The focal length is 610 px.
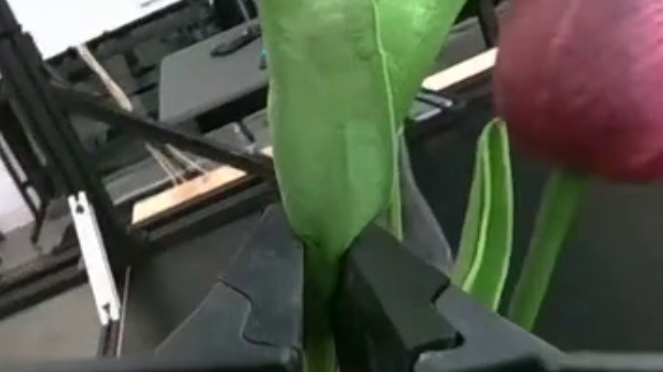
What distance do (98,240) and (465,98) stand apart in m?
0.480

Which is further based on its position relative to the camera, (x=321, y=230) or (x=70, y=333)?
(x=70, y=333)

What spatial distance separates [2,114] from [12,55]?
298.7cm

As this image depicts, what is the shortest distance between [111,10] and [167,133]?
263.7cm

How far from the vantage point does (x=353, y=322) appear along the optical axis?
8.5 centimetres

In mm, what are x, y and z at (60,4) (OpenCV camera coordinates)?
(-1388, -928, 2920)

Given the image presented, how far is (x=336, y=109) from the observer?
0.094 meters

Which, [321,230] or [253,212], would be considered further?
[253,212]

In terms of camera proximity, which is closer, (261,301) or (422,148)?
(261,301)

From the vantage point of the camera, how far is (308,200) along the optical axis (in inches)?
3.78

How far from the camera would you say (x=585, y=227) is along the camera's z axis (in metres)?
0.514

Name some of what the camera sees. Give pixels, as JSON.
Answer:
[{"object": "dark pink tulip", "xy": [626, 28]}]

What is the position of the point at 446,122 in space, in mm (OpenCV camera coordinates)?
(140, -80, 765)

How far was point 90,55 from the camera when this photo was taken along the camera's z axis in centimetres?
305.2

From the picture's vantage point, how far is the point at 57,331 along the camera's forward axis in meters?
0.652

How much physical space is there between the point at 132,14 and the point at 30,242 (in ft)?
4.525

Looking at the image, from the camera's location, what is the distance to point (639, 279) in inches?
17.56

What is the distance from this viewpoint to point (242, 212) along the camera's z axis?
2.439ft
